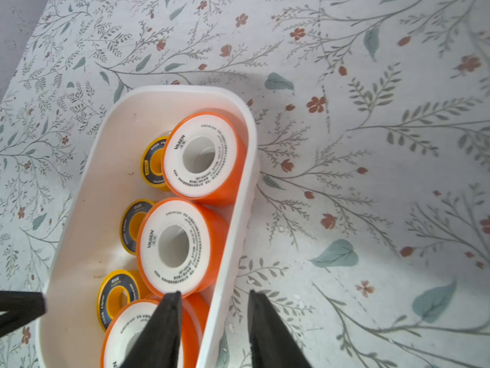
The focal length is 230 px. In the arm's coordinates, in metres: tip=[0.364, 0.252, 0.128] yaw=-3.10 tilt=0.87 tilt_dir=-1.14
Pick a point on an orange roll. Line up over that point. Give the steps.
Orange roll: at (203, 159)
Spot straight below the gripper: (269, 283)
Gap right in the picture ≈ -0.042 m
Gap up in the picture ≈ 0.096 m
Picture right, in the arm's axes = (cos(yaw), sin(yaw)) = (cos(-3.10), sin(-3.10)) = (-0.999, -0.042)
Picture up, in the arm's axes = (-sin(yaw), cos(yaw)) = (0.042, -0.999)
Move = gap right * picture right + gap up * picture up = -0.042 * (-0.999, -0.042) + 0.096 * (0.042, -0.999) = (0.046, -0.094) m
Target = tip + move = (0.364, 0.252) + (0.046, -0.094) = (0.410, 0.158) m
Distance to move = sqrt(0.046^2 + (-0.094)^2) = 0.105 m
Lined up to begin with (within 0.02 m)? 0.105 >= 0.02, so no
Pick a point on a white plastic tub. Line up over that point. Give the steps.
White plastic tub: at (70, 335)
Spot straight below the gripper: (269, 283)
Gap right in the picture ≈ -0.177 m
Gap up in the picture ≈ -0.046 m
Picture right, in the arm's axes = (cos(yaw), sin(yaw)) = (cos(-3.10), sin(-3.10)) = (-0.999, -0.042)
Picture up, in the arm's axes = (-sin(yaw), cos(yaw)) = (0.042, -0.999)
Move = gap right * picture right + gap up * picture up = -0.177 * (-0.999, -0.042) + (-0.046) * (0.042, -0.999) = (0.175, 0.053) m
Target = tip + move = (0.364, 0.252) + (0.175, 0.053) = (0.539, 0.305) m
Distance to move = sqrt(0.175^2 + 0.053^2) = 0.183 m
Lined up to begin with (within 0.02 m)? 0.183 >= 0.02, so no
